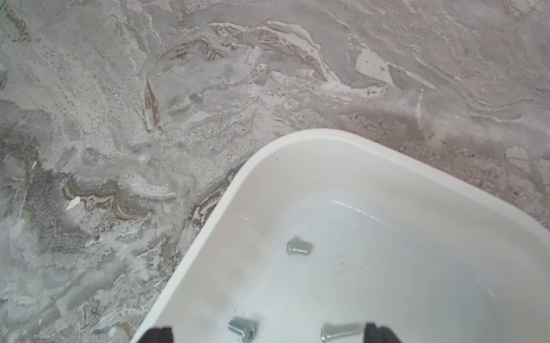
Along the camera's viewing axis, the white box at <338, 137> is 7.9 inches out.
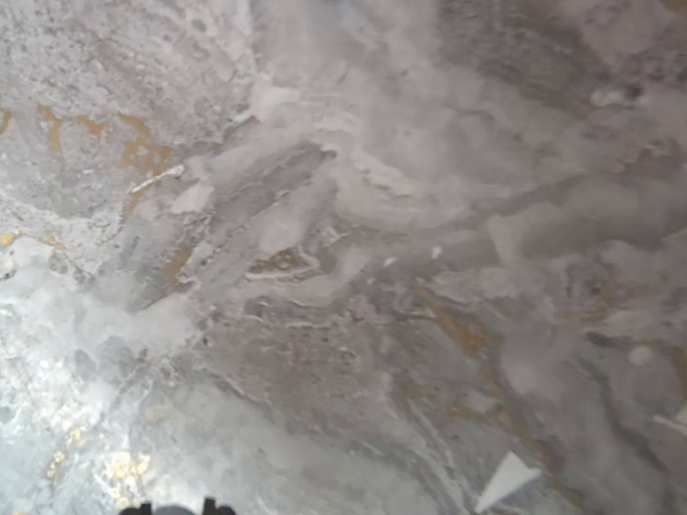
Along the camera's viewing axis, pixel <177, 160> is 5.2 inches out.
